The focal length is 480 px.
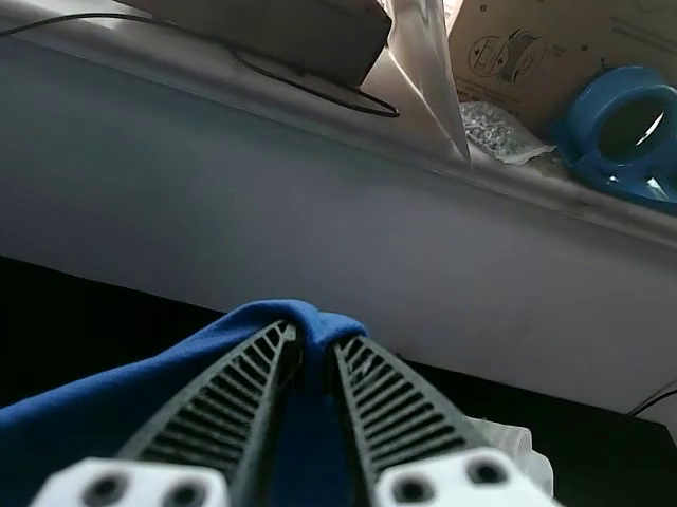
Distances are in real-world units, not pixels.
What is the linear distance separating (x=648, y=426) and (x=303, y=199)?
48.8 cm

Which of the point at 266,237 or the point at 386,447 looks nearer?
the point at 386,447

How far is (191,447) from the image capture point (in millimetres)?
86

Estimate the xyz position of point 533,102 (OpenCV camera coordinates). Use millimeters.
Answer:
(193, -136, 465)

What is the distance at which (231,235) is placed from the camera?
0.451 metres

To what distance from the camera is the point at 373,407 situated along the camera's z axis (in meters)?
0.096

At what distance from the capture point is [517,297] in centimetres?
48.3

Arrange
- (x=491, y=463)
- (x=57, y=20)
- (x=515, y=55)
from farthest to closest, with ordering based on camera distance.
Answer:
(x=515, y=55) → (x=57, y=20) → (x=491, y=463)

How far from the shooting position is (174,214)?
1.437 feet

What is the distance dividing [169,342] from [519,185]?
365 mm

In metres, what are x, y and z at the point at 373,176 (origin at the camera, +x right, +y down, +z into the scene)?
(0.035, -0.058, 0.413)

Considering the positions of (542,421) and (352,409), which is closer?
(352,409)

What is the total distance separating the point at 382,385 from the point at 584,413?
0.553 metres

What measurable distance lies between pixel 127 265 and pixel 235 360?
1.334 feet

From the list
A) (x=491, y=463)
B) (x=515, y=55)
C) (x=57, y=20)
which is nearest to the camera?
(x=491, y=463)

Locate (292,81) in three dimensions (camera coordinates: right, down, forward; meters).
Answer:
(-0.033, -0.130, 0.386)

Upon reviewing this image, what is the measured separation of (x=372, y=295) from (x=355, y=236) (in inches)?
2.94

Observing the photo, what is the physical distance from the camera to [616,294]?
0.475m

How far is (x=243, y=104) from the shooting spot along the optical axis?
1.223ft

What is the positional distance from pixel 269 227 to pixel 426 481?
0.382 metres

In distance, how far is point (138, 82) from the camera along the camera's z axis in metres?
0.368

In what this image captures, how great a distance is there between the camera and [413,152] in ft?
1.296

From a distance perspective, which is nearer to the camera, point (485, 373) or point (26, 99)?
point (26, 99)
